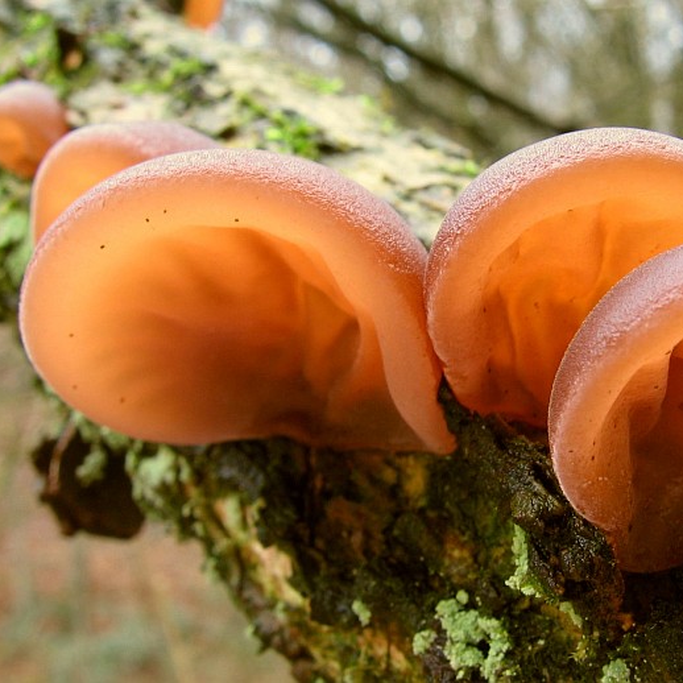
Q1. depth of the mushroom cap @ (x=237, y=307)
(in cm) Digits only.
A1. 13.4

Q2. Quick check: width of the mushroom cap @ (x=237, y=307) in cm? Digits only.
A2. 4.4

